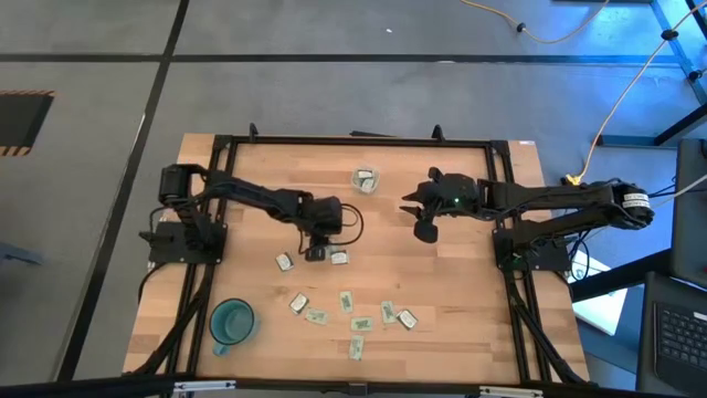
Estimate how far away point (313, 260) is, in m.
0.95
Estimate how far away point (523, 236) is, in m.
0.91
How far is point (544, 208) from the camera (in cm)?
73.8
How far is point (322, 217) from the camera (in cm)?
87.6
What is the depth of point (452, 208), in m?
0.81
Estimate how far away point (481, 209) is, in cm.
74.7
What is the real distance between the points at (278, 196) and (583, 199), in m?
0.64
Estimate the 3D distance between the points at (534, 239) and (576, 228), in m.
0.10
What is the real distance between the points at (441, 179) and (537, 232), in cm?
27.7
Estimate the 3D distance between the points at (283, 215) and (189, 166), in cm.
22.5
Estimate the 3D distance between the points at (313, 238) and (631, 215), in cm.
72.8
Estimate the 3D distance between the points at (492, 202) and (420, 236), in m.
0.18
